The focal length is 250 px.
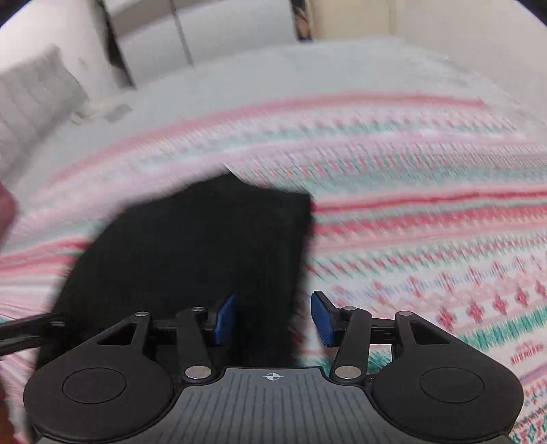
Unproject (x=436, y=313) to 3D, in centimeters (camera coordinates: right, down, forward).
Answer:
(11.1, 5.3, 14.8)

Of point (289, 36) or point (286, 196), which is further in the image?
point (289, 36)

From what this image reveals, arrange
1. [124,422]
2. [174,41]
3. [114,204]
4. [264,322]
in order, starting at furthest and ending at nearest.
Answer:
1. [174,41]
2. [114,204]
3. [264,322]
4. [124,422]

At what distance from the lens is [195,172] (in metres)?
0.32

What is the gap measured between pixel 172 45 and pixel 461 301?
2187 mm

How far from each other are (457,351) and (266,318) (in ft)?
0.38

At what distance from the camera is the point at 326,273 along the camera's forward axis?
7.28 inches

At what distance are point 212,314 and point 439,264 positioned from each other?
0.555ft

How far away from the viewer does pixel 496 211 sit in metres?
0.19

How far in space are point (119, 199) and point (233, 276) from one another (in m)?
0.27

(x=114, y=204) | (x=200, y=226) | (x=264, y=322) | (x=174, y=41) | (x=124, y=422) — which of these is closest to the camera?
(x=124, y=422)

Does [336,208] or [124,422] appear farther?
[336,208]

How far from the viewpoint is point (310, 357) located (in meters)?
0.14

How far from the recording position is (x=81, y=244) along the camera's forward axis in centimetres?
27.3

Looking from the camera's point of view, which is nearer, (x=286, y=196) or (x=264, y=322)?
(x=264, y=322)

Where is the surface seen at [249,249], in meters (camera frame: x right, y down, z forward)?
(-0.021, 0.008, 0.183)

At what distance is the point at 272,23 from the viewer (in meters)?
1.32

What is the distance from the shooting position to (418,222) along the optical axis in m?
0.20

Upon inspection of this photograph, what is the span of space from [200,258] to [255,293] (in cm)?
5.4

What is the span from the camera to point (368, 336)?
0.07 metres

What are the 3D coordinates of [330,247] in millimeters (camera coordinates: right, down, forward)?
(41, 8, 199)

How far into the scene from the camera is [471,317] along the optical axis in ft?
0.46

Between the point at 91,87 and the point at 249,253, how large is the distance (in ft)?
7.18
